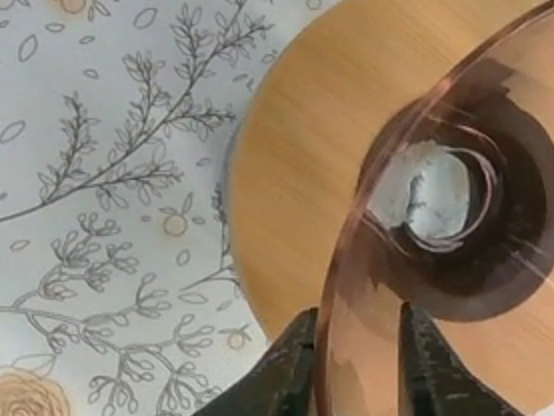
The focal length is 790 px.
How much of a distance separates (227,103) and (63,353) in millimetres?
118

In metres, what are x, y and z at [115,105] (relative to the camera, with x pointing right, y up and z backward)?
(-0.062, 0.040, -0.316)

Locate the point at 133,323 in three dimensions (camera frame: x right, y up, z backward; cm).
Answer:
(-5.7, -4.6, -32.3)

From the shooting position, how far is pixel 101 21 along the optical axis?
0.313 metres

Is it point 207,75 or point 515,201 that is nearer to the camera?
point 515,201

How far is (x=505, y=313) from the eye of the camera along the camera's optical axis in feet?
0.660

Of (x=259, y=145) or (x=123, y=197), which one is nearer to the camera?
(x=259, y=145)

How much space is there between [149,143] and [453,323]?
164mm

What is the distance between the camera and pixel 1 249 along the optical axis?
0.311 meters

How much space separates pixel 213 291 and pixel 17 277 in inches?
2.96

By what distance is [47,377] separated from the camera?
31.7 cm

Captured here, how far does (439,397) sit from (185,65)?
0.801ft

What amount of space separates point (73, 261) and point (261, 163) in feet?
0.506

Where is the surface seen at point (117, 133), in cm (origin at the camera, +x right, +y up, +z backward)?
(-6.2, 2.9, -31.7)

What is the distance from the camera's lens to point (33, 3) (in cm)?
30.8

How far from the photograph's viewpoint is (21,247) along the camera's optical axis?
312 millimetres

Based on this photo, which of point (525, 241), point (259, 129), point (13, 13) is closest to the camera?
point (259, 129)

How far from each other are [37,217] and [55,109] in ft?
0.138

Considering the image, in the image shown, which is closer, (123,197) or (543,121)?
(543,121)

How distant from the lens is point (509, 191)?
8.22 inches

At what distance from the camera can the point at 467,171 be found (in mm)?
208

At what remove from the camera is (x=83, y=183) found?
1.035 ft

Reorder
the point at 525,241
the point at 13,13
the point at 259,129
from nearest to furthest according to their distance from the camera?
the point at 259,129 → the point at 525,241 → the point at 13,13
